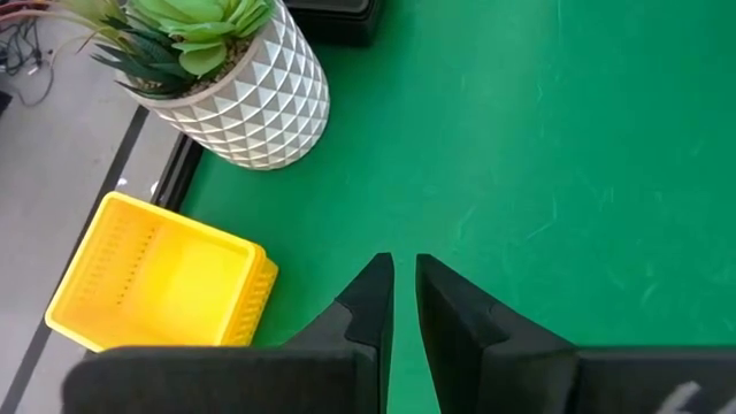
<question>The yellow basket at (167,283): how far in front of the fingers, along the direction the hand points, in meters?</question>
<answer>Close to 0.200 meters.</answer>
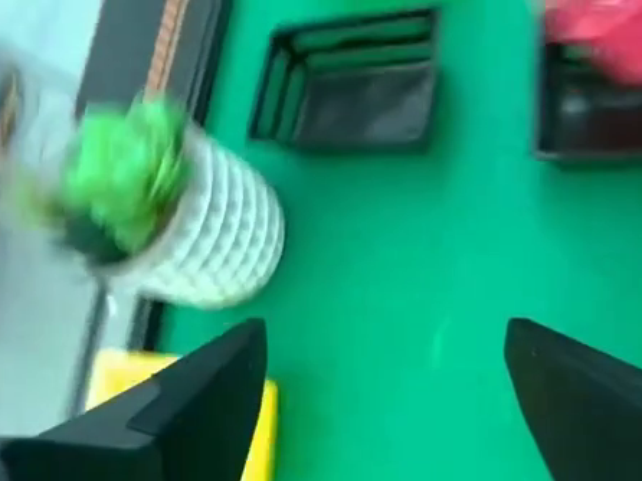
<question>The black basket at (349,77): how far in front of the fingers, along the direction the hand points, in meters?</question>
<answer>Close to 0.360 meters.</answer>
